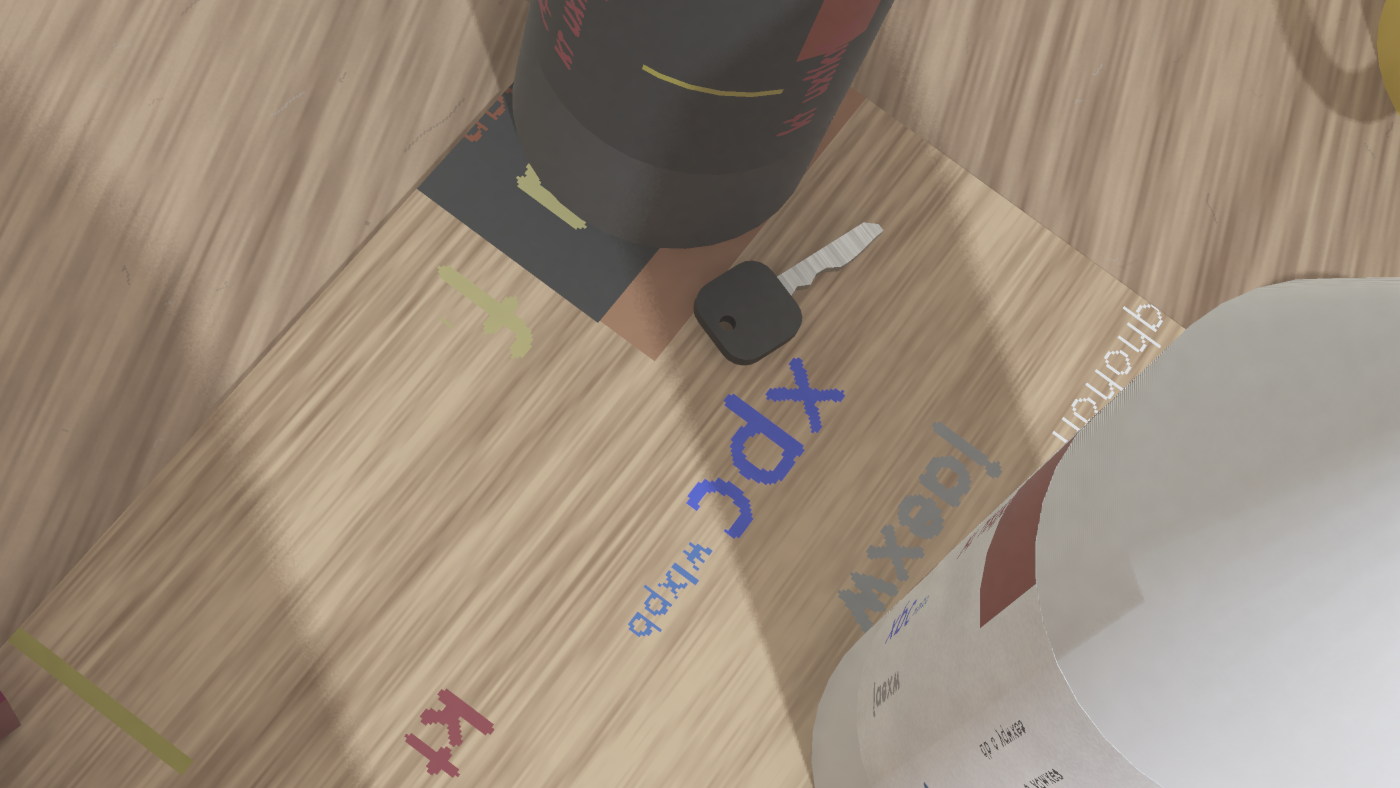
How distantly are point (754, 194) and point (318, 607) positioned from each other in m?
0.14

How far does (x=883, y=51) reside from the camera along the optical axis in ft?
1.75

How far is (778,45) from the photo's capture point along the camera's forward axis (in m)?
0.41

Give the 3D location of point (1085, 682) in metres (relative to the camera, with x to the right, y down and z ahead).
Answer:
(0.058, 0.044, 0.313)

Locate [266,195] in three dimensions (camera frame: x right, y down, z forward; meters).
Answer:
(-0.102, -0.047, 0.486)

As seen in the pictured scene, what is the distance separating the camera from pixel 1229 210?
1.754ft

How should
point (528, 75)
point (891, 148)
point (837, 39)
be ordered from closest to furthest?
point (837, 39)
point (528, 75)
point (891, 148)

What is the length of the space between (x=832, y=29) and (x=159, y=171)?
170mm

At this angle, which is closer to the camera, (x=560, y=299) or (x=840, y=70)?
(x=840, y=70)

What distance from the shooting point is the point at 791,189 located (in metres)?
0.50

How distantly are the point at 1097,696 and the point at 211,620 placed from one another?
21.4cm

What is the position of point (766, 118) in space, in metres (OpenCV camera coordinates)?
(0.014, -0.059, 0.441)

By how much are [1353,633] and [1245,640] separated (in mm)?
15

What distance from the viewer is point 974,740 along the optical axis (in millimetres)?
361

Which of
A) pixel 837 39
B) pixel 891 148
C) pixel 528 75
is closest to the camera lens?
pixel 837 39

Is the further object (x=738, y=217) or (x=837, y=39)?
(x=738, y=217)

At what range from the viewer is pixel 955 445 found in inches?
19.48

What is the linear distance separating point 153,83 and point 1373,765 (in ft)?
1.08

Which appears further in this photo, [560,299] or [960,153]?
[960,153]

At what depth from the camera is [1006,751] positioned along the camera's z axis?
350 millimetres

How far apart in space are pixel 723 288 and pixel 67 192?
0.15 meters

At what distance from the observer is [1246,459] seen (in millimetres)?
273

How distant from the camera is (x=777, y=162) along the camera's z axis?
0.47m
